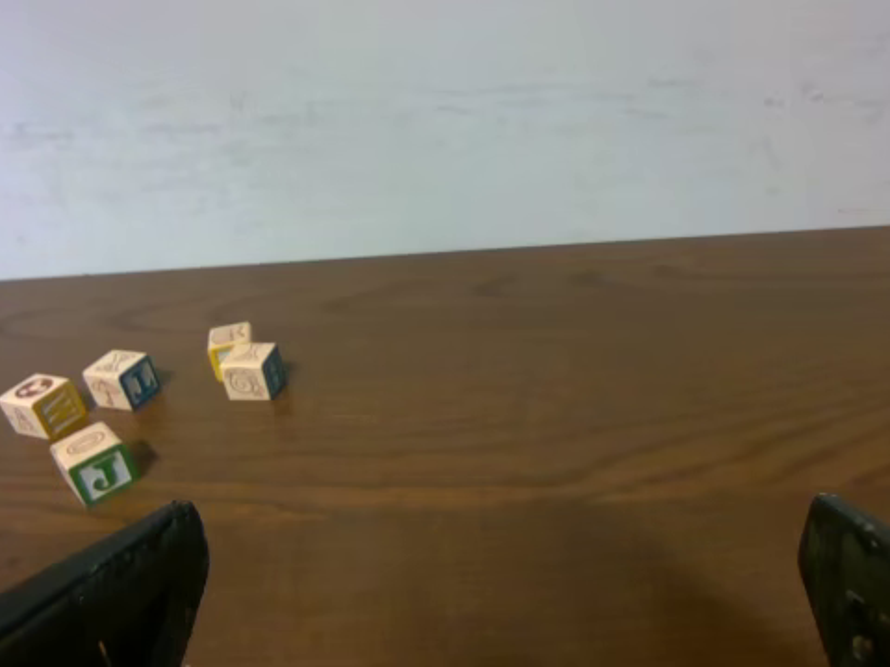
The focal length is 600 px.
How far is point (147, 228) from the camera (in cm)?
59.2
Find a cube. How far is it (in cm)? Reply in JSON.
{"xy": [41, 404], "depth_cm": 37.7}
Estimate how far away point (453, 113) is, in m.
0.541
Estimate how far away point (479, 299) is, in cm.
52.7
